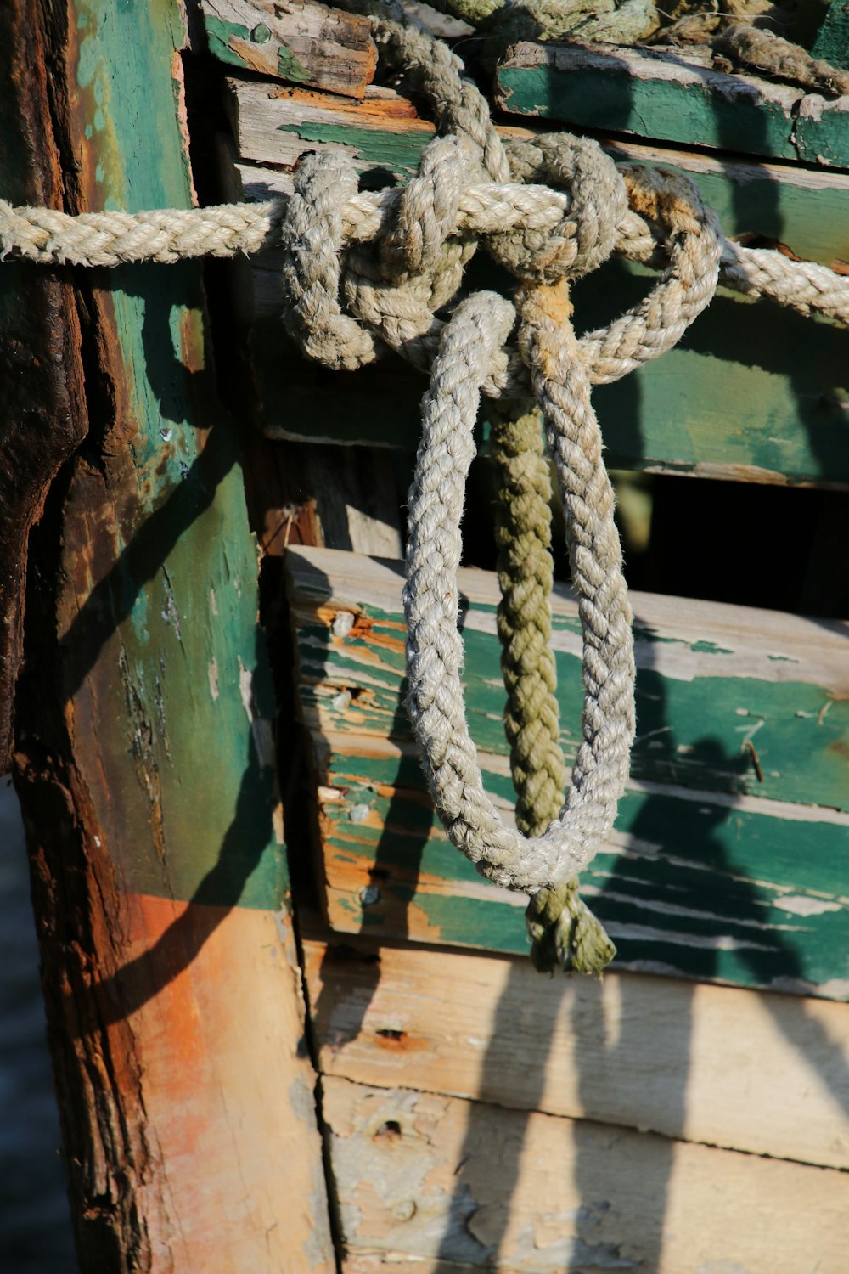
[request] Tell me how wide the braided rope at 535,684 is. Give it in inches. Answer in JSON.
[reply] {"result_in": 0.8}
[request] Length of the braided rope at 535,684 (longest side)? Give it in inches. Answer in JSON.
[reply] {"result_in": 9.1}
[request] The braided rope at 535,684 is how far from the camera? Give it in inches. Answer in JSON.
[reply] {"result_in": 25.1}
